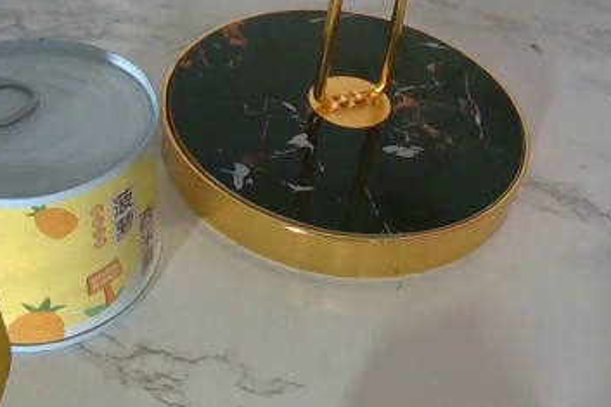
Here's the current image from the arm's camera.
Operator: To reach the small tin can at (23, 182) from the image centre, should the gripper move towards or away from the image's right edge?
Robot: away from
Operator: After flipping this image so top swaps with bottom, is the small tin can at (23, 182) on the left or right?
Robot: left
